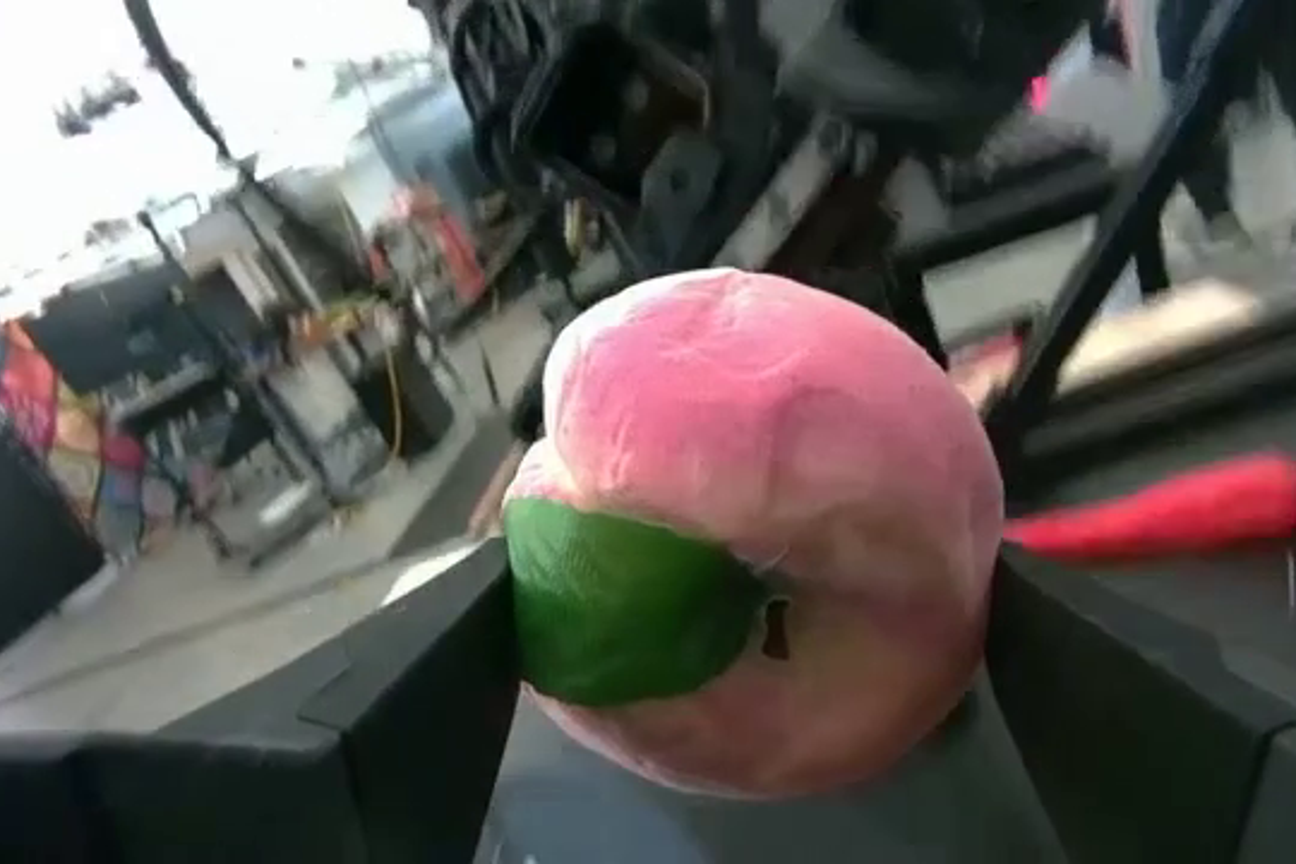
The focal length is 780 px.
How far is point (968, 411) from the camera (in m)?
0.097
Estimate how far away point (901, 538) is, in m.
0.089
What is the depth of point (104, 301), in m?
3.479
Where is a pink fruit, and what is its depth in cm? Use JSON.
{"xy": [764, 428], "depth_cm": 8.6}
